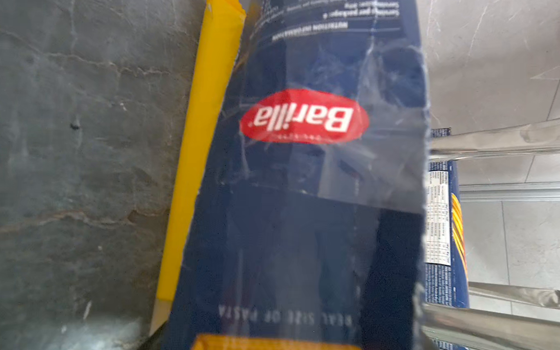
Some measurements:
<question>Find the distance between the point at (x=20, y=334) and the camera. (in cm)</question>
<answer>8.9 centimeters</answer>
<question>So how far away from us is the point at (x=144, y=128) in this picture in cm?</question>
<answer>12.5 centimeters</answer>
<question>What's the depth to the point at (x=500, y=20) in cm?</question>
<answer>29.6 centimeters</answer>
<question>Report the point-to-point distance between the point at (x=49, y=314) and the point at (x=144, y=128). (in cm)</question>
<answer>7.2 centimeters</answer>
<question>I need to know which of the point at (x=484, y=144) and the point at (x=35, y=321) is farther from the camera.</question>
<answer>the point at (x=484, y=144)</answer>
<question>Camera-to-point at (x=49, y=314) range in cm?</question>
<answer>9.5 centimeters</answer>
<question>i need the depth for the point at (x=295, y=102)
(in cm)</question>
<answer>7.5 centimeters</answer>
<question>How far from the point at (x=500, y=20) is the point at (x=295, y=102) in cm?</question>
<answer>35.5 centimeters</answer>
